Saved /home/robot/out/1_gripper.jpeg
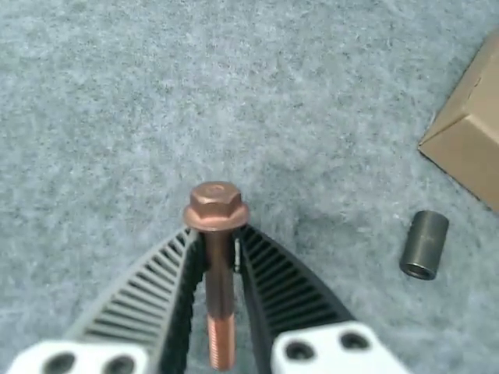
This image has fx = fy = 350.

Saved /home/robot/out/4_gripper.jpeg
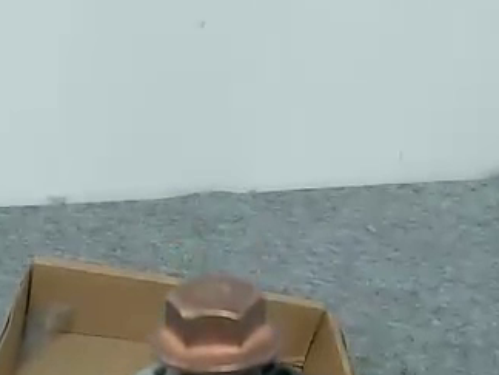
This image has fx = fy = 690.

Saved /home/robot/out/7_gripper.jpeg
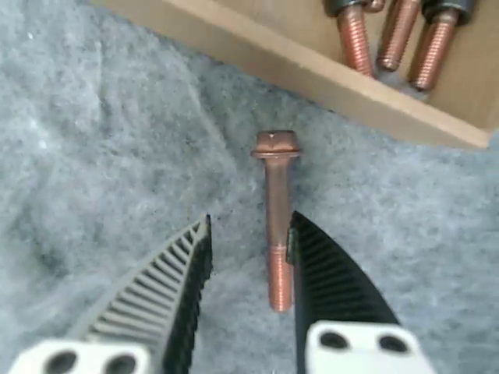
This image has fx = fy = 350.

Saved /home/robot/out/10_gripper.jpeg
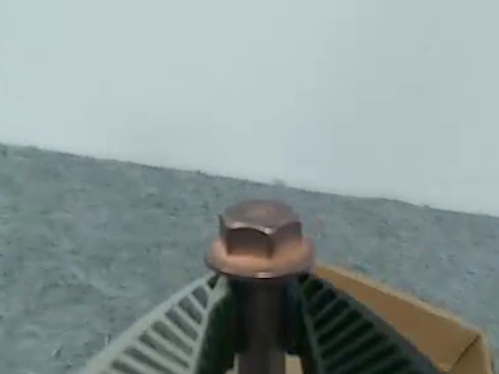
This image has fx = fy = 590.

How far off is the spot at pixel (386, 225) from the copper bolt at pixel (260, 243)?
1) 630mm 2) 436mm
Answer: 2
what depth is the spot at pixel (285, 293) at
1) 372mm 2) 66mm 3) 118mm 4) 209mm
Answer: 3
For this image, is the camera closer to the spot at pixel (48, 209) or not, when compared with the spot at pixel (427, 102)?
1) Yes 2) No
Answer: 1
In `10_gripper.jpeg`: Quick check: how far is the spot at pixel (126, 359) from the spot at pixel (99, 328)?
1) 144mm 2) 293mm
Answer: 2
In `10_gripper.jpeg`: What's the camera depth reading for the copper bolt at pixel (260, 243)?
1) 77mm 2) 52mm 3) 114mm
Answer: 3
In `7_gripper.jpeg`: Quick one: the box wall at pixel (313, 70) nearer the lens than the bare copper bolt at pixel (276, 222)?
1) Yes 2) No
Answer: 1
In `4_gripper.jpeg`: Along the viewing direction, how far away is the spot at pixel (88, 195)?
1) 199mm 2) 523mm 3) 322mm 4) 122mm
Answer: 2
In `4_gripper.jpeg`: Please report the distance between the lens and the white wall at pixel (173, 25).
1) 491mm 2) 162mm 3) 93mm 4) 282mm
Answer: 1
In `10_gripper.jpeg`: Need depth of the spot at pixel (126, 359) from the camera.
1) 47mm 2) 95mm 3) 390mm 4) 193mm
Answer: 2
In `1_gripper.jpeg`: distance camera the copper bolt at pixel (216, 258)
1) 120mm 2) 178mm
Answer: 1
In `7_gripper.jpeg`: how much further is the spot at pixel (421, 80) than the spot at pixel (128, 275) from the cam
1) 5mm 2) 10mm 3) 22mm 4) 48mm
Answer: 4
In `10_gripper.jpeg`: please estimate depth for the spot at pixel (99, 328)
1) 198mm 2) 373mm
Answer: 2
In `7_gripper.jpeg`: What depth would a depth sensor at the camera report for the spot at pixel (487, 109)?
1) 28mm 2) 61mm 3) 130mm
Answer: 3
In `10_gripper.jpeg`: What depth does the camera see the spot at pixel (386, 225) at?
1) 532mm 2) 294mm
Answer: 1
